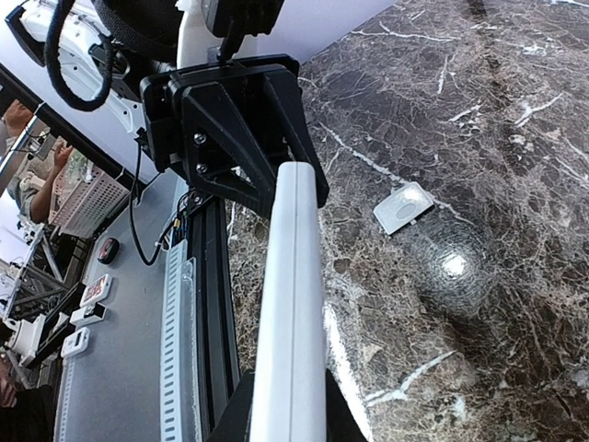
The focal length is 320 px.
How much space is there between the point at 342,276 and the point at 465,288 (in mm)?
106

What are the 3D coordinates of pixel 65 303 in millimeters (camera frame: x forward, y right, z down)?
(672, -579, 214)

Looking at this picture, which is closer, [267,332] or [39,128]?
[267,332]

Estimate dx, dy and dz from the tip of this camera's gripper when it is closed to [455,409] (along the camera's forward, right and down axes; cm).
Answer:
(6.1, 10.6, 6.6)

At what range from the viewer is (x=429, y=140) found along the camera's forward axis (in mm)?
291

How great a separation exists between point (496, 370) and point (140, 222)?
0.685m

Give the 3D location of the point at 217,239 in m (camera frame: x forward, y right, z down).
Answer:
(0.420, -0.092, 0.024)

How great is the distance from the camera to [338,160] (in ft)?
1.184

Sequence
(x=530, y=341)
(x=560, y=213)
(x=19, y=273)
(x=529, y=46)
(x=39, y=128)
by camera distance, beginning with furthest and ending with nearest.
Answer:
1. (x=19, y=273)
2. (x=39, y=128)
3. (x=529, y=46)
4. (x=560, y=213)
5. (x=530, y=341)

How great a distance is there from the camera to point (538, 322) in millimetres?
149

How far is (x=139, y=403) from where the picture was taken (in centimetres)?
32.7

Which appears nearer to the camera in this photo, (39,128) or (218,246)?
(218,246)

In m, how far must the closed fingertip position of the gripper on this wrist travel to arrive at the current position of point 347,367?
0.144

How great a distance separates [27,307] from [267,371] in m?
3.712

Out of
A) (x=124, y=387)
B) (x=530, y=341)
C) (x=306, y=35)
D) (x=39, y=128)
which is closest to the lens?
(x=530, y=341)

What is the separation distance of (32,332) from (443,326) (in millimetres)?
1042

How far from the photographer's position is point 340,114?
41.1 cm

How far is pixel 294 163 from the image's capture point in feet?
0.430

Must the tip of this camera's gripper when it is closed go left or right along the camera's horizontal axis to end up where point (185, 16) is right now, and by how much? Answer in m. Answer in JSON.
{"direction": "left", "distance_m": 0.055}

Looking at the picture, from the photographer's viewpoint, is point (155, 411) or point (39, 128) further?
point (39, 128)

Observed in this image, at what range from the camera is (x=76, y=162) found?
730mm

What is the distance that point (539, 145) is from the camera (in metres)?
0.206

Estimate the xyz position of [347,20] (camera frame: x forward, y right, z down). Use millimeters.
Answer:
(593, 136, -445)

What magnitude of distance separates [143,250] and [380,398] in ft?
1.670

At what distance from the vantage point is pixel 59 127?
0.606 m

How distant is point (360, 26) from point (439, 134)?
42.7cm

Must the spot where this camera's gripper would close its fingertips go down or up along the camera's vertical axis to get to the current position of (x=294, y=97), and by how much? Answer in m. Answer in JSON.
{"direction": "up", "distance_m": 0.119}
